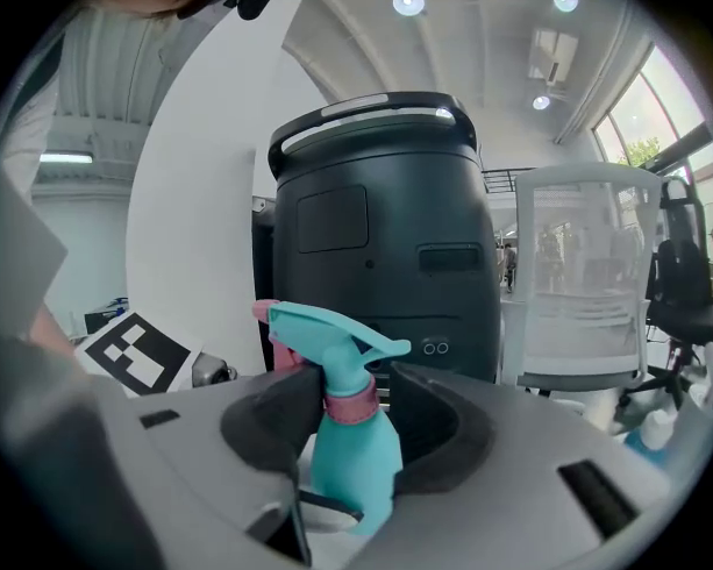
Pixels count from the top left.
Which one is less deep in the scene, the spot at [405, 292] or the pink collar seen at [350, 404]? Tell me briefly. The pink collar seen at [350, 404] is the nearer one.
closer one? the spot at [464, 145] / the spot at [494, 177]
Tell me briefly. Going with the spot at [464, 145].
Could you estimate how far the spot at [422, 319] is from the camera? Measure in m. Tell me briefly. Close to 0.302 m.
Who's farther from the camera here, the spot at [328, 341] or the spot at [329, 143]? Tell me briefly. The spot at [329, 143] sits farther back.
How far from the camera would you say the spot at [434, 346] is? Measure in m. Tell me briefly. 0.300 m from the camera.
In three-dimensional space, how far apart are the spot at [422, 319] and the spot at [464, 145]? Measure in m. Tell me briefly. Close to 0.372 m.
